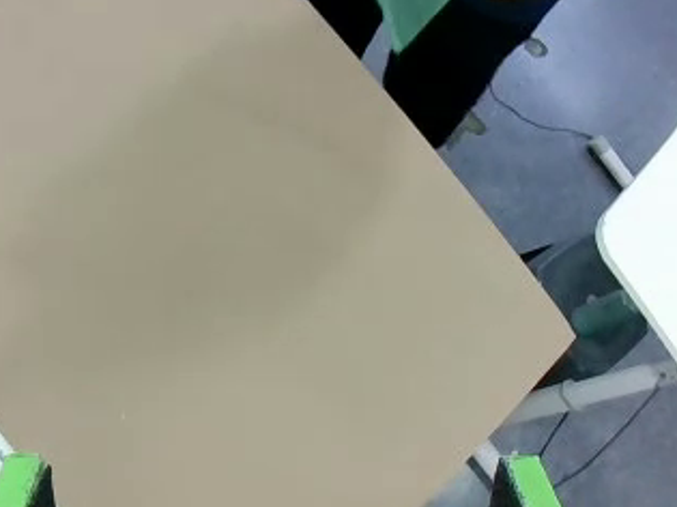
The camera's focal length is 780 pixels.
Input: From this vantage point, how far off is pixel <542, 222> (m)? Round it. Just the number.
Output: 2.16
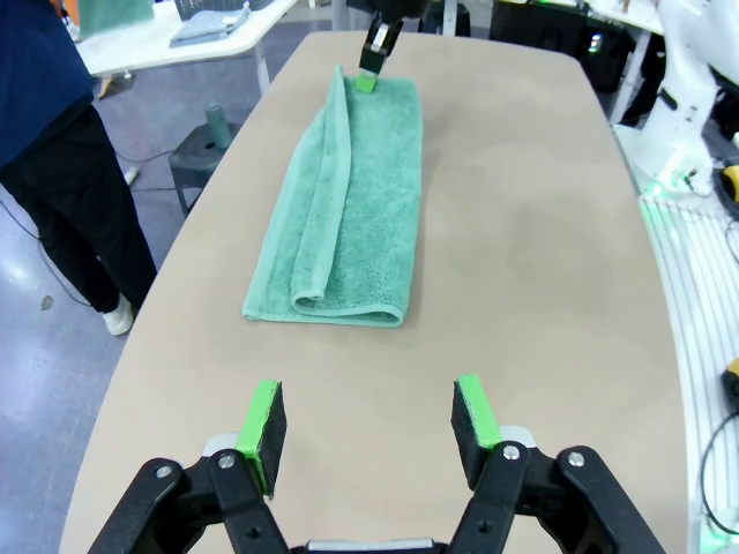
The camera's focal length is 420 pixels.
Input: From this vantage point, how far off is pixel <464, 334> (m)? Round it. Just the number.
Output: 0.40
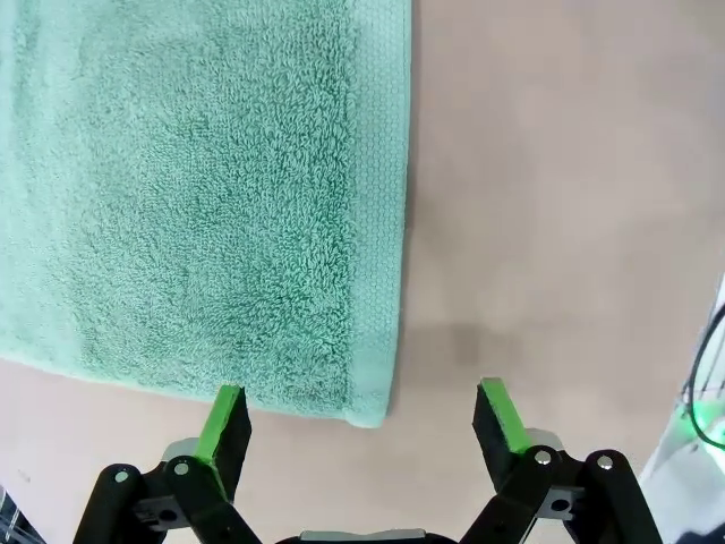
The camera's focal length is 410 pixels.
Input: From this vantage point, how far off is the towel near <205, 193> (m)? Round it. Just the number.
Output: 0.14
